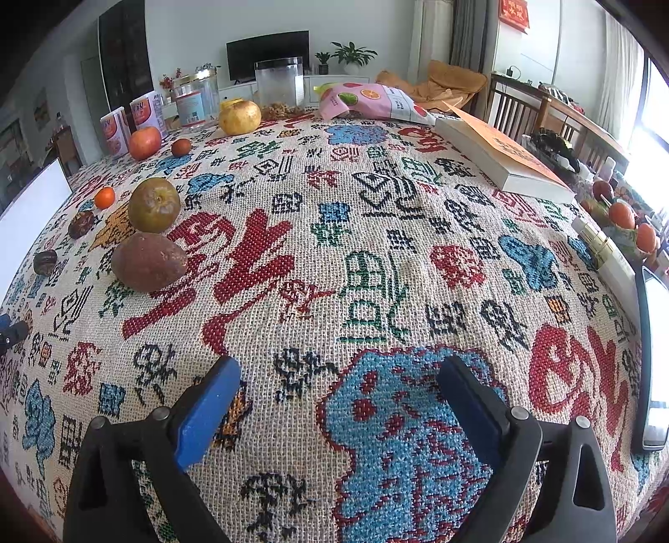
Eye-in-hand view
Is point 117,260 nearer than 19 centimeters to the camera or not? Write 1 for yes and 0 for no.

1

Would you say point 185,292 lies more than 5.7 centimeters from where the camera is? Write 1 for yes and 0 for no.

1

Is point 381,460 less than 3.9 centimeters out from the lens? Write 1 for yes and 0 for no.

0

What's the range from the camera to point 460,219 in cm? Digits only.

18.4

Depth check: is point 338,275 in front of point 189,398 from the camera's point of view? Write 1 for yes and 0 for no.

0

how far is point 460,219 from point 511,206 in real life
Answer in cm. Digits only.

8.5

